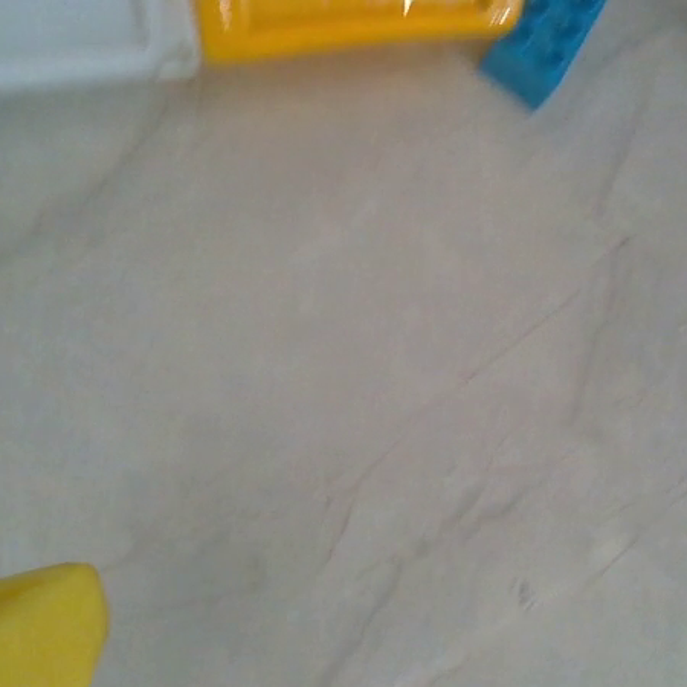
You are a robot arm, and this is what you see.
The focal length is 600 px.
Input: How far does the arm still need to advance before the fingertips are even with the blue brick, in metres? Just the number.
Output: 0.202
Input: what correction lines the end effector up with the blue brick? horizontal and vertical
Answer in metres. Just the number. Positive means right and down.
Output: [0.052, -0.078]
